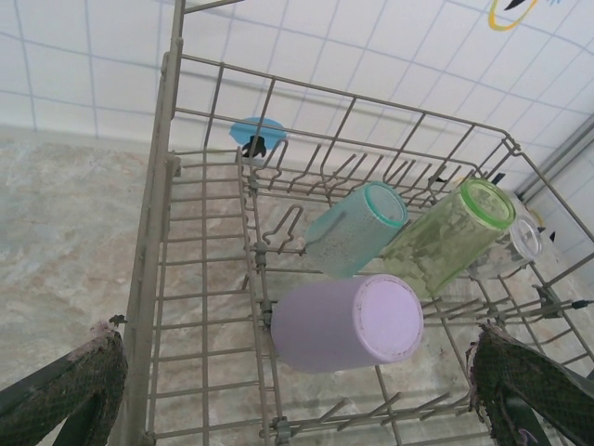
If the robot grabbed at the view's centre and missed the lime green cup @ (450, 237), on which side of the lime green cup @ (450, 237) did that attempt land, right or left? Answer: Left
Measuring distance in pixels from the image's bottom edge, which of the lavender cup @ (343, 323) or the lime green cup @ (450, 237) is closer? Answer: The lavender cup
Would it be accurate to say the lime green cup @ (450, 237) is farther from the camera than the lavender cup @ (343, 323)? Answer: Yes
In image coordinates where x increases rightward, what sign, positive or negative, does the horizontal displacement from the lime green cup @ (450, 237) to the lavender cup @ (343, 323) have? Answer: Negative
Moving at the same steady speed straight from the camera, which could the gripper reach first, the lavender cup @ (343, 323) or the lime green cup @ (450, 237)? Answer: The lavender cup
